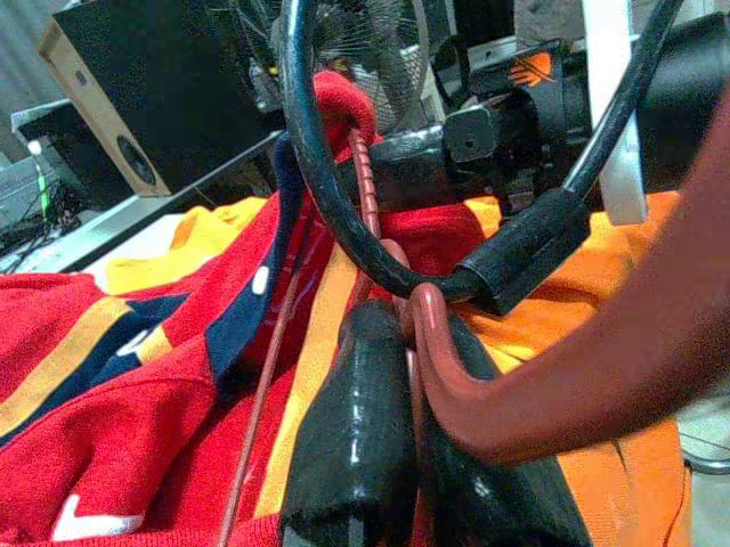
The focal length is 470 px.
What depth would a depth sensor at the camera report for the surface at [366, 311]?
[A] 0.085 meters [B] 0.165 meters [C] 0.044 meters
A
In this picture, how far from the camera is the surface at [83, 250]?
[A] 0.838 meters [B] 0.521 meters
A
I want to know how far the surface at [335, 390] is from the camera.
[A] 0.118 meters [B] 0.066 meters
B
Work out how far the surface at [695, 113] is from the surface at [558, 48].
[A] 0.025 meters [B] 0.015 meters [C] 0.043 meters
C
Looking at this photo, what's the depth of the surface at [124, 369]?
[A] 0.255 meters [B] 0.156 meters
A
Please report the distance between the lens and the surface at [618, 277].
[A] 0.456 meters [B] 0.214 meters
B
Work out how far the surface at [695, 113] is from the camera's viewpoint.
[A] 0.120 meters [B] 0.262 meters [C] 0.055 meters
A
